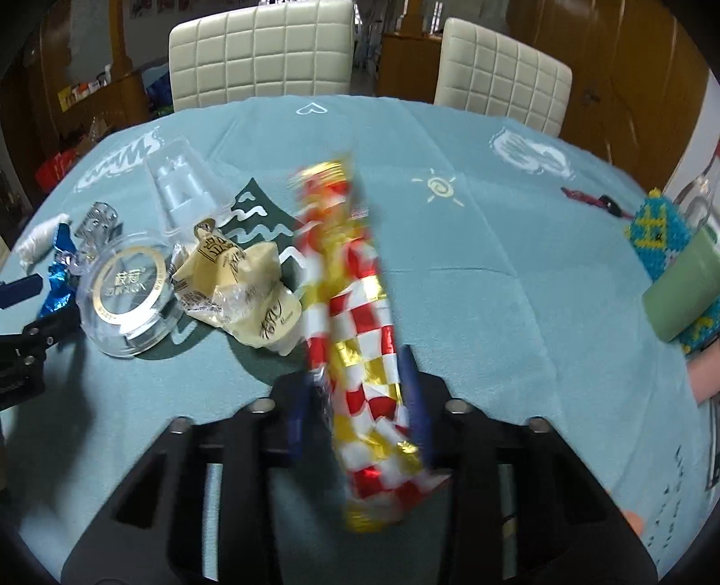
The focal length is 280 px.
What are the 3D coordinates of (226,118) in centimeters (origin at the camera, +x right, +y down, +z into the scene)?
(-18.9, -24.2, 30.7)

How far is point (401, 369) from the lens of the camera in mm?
104

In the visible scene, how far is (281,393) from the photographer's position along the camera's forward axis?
8.5 cm

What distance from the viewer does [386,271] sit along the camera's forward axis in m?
0.16

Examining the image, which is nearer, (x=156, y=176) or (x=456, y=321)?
(x=456, y=321)

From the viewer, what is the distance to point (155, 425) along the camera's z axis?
0.10 metres

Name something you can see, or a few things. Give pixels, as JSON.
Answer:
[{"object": "green cup", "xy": [680, 275]}]

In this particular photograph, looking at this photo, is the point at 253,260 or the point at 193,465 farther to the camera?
the point at 253,260

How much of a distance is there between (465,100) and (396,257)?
22.25 inches

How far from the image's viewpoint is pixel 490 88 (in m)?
0.47

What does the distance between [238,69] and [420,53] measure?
1.42 m

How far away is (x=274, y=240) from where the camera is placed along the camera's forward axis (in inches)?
6.72

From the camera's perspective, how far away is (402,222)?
189mm

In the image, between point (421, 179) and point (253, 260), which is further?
point (421, 179)

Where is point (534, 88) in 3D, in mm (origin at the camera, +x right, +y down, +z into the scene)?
(439, -502, 450)

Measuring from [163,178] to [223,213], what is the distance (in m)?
0.12

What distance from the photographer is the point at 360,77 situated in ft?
11.18

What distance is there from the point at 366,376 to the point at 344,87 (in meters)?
0.55
